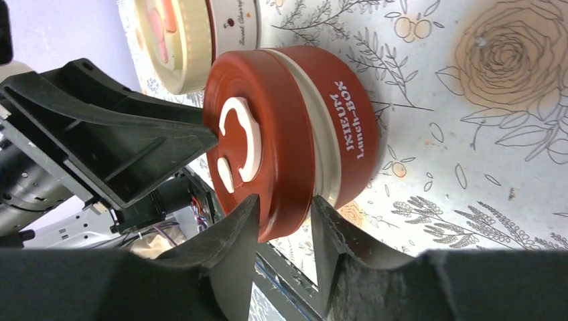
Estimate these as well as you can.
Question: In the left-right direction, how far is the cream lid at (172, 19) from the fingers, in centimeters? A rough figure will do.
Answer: Left by 8 cm.

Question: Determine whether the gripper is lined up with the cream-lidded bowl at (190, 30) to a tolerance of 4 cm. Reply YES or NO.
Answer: NO.

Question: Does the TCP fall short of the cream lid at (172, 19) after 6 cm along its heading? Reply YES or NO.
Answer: YES.

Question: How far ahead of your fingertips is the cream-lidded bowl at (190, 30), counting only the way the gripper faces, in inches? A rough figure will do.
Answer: 5 in.

